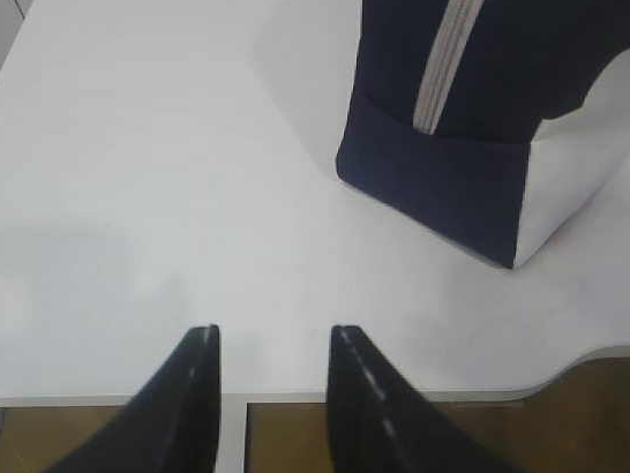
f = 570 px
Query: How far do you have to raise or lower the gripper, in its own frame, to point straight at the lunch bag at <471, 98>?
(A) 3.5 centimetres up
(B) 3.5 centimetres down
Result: A
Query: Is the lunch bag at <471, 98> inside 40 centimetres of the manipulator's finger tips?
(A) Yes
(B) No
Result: A
